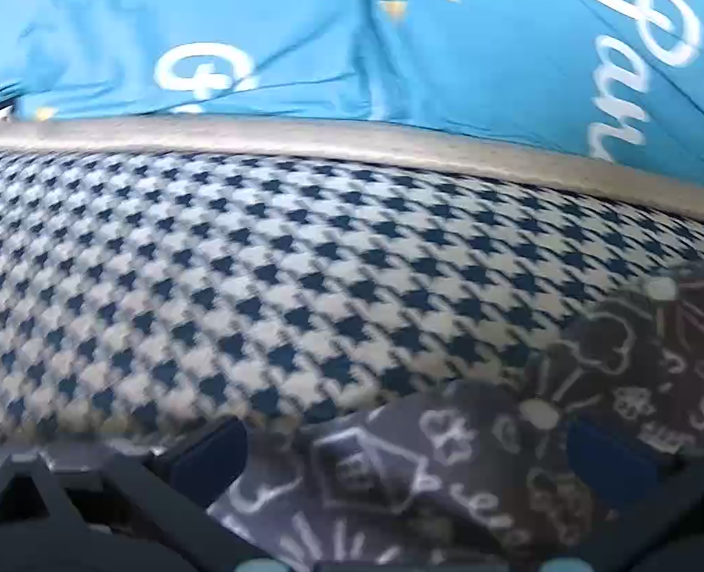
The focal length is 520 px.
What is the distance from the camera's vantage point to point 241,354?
0.723 feet

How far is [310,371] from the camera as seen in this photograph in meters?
0.213

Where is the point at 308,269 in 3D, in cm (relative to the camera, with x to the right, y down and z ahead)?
(-2.1, -0.8, 25.1)

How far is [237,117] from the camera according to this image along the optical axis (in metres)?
0.337

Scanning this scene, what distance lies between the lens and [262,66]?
12.75 inches

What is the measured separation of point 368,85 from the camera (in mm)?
311

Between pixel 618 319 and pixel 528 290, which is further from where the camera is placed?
pixel 528 290

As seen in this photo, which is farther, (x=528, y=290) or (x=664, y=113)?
(x=664, y=113)

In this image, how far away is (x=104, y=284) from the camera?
0.832 ft

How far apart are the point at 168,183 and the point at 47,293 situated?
0.103 m

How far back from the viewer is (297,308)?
235 mm

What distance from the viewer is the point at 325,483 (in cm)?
16.5

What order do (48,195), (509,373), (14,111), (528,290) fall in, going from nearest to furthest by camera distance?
(509,373) < (528,290) < (48,195) < (14,111)

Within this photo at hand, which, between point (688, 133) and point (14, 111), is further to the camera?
point (14, 111)

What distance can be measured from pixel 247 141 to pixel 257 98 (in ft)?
0.117

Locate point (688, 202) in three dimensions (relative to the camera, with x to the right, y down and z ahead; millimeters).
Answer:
(210, -55, 273)

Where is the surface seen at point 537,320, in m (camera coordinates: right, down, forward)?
(0.083, 0.015, 0.222)

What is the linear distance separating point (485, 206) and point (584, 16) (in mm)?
135

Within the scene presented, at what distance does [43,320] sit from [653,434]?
29.0 centimetres

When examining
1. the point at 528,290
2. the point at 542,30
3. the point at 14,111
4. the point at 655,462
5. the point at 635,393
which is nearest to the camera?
the point at 655,462

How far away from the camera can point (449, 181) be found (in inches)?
11.60

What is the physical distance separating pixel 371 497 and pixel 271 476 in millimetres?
35

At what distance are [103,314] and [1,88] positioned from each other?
12.52 inches
